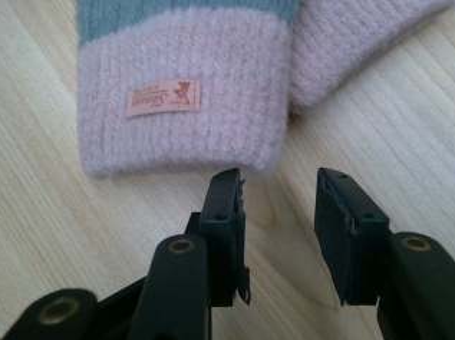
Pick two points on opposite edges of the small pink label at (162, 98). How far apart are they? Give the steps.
Real span ≈ 1.0 cm
Opposite edges: (161, 81), (164, 111)
Apparent span = √((164 − 161)² + (111 − 81)²) = 30 px
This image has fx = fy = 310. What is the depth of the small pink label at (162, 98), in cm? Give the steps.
Depth = focal length × real span ÷ apparent span = 310 × 1.0 ÷ 30 = 10.3 cm
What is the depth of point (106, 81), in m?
0.11
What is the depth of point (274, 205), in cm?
12.2
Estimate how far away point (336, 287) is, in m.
0.08
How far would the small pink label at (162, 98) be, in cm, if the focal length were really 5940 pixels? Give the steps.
Depth = focal length × real span ÷ apparent span = 5940 × 1.0 ÷ 30 = 198.0 cm
